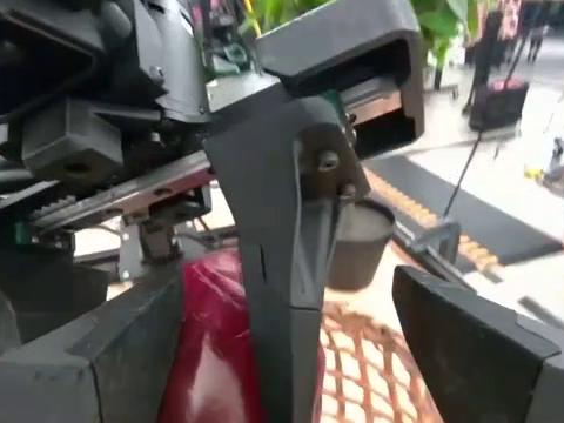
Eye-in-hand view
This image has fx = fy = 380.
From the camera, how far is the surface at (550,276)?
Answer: About 19.3 cm
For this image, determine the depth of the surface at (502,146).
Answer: About 320.6 cm
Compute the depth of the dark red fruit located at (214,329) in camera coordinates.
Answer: About 10.0 cm
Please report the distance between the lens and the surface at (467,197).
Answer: About 245.9 cm
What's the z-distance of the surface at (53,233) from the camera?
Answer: About 13.3 cm
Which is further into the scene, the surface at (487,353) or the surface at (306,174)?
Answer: The surface at (306,174)
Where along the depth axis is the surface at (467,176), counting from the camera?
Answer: About 272.1 cm
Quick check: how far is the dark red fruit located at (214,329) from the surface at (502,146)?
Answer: About 363.0 cm
